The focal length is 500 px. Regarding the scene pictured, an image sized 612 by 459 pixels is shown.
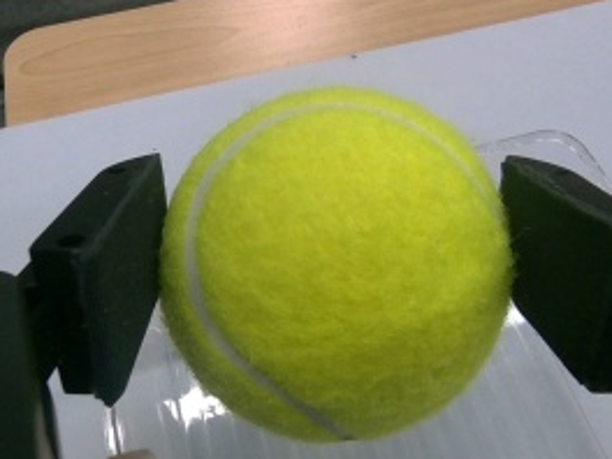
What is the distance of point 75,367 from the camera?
0.08 m

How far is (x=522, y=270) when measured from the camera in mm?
99

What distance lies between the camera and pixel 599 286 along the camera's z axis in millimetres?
79

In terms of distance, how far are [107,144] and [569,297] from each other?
0.756 ft

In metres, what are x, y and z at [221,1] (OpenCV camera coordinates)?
(-0.057, -0.154, 0.336)

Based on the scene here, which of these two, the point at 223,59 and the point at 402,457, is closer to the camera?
the point at 402,457

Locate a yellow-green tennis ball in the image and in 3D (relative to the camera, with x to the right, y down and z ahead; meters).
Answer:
(334, 260), at (0.005, 0.005, 0.084)

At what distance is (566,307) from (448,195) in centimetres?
2.8

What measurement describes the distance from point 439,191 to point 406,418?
1.66 inches

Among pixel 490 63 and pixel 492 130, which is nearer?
pixel 492 130

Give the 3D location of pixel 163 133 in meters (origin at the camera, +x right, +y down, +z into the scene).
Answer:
(-0.074, -0.050, 0.259)

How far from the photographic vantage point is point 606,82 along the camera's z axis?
27.9 centimetres

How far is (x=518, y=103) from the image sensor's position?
27.0 centimetres

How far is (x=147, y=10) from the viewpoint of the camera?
33.2 cm

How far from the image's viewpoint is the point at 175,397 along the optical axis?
0.640 feet

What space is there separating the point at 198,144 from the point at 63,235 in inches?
7.29

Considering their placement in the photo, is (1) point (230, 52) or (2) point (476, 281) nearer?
(2) point (476, 281)

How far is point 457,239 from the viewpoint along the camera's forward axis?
9.0cm
